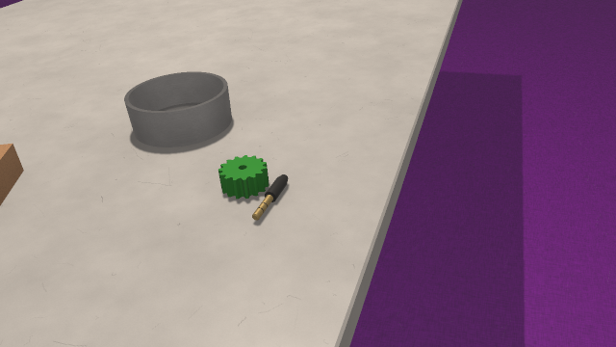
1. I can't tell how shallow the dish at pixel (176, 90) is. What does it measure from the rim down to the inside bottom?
3.6cm
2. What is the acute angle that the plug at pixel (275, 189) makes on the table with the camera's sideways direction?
70 degrees
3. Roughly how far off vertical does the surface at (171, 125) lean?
1 degree
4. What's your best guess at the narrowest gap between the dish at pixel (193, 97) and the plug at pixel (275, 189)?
12.1cm
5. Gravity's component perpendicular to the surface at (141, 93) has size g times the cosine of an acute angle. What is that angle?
88 degrees
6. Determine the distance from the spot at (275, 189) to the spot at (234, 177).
3.6cm
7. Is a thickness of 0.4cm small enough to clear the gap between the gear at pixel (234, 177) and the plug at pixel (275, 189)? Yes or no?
yes
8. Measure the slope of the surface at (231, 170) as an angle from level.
0 degrees
